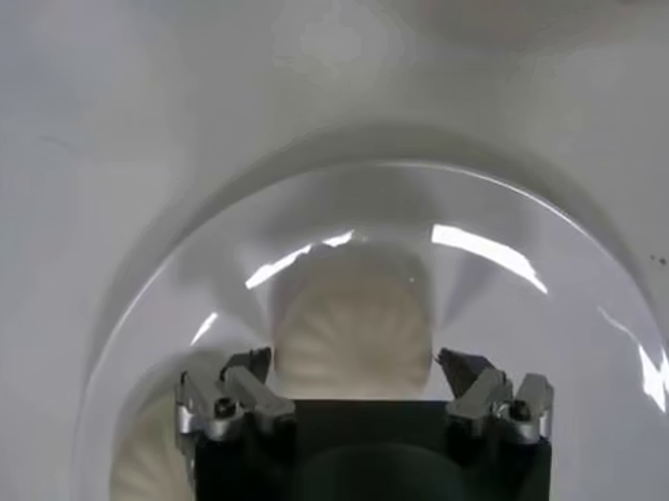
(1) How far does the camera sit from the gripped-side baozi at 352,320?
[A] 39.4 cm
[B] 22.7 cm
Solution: [B]
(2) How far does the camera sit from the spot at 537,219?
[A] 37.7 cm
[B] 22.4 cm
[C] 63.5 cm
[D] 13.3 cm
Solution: [B]
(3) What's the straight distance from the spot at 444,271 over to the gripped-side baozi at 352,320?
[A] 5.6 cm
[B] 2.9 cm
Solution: [A]
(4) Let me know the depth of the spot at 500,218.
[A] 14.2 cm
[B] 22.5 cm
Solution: [B]
